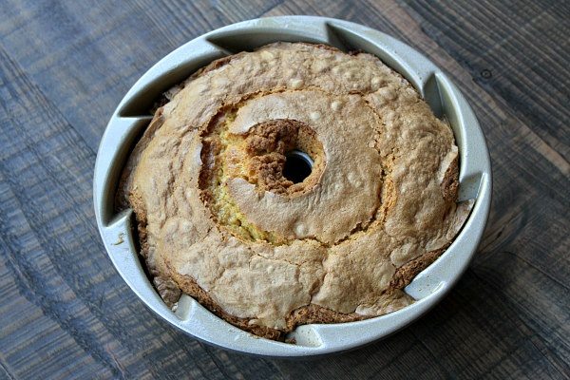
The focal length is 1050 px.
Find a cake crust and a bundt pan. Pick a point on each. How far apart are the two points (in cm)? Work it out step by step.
Cake crust: at (281, 219), depth ≈ 64.6 cm
Bundt pan: at (253, 39), depth ≈ 72.7 cm
Gap across the image ≈ 12.4 cm
Depth gap = 72.7 − 64.6 = 8.1 cm
Distance = √(gap across the image² + depth gap²) = √(12.4² + 8.1²) = 14.8 cm
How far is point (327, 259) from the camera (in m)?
0.650
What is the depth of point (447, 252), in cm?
65.9
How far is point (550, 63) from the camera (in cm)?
80.8
